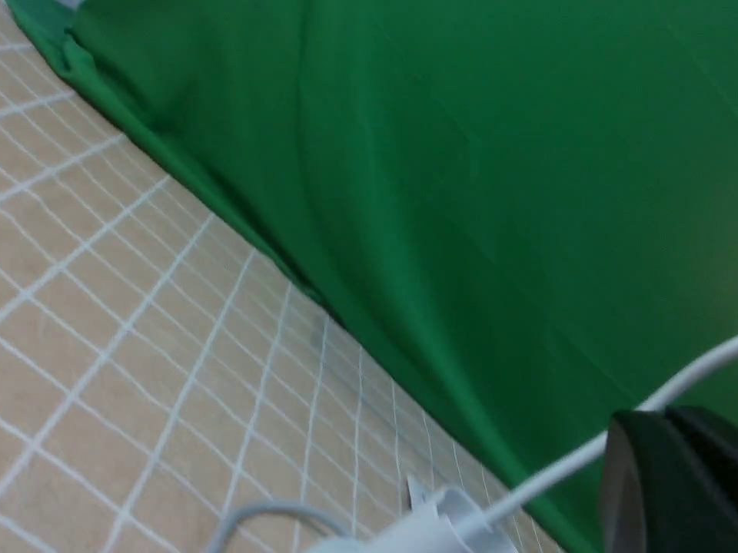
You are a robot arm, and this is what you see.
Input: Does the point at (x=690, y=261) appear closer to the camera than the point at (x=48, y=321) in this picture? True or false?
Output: false
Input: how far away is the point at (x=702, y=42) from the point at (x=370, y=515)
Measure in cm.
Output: 47cm
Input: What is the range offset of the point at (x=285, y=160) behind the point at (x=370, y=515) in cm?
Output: 18cm
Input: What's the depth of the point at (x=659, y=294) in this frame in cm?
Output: 64cm
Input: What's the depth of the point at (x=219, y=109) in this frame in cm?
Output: 65cm
